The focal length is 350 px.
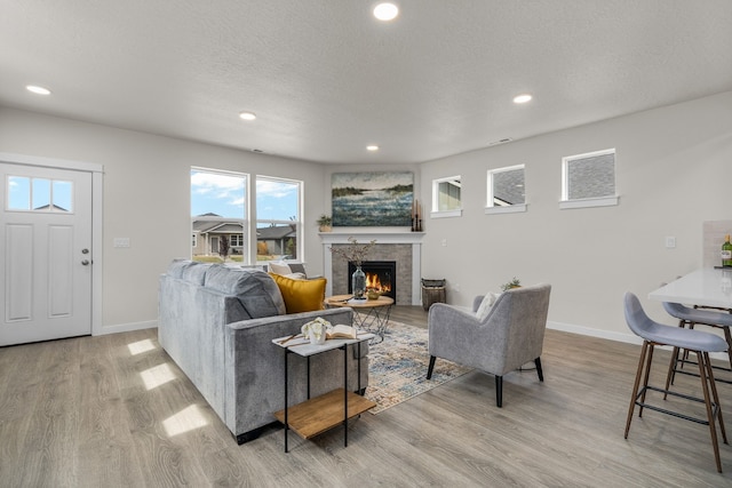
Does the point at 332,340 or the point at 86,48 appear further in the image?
the point at 86,48

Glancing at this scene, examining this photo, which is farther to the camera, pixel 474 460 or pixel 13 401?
pixel 13 401

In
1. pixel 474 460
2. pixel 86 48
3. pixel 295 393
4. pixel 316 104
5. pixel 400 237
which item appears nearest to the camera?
pixel 474 460

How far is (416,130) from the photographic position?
4.54 m

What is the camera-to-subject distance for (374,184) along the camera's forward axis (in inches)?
250

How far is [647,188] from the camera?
386cm

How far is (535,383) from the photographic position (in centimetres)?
286

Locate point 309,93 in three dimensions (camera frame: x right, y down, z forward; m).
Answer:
(-0.55, -1.47, 3.40)

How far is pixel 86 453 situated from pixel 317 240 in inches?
184

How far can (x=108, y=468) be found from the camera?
181 centimetres

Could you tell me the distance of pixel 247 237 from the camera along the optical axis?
558cm

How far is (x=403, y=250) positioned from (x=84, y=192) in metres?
4.63

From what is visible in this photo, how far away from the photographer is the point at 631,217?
3973mm

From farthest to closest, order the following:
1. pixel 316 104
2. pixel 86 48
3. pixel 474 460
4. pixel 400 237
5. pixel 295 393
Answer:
pixel 400 237, pixel 316 104, pixel 86 48, pixel 295 393, pixel 474 460

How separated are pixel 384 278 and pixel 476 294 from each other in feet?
5.45

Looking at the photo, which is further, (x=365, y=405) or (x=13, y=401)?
(x=13, y=401)

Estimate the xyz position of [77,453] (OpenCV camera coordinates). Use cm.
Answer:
(-159, 116, 193)

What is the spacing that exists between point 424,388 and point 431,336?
403 millimetres

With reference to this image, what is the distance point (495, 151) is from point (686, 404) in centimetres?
373

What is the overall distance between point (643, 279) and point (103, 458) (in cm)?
500

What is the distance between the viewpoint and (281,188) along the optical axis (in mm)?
6090

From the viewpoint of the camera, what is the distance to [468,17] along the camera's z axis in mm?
2260

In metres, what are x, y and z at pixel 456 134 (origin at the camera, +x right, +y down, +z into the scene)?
(1.22, -1.47, 4.68)
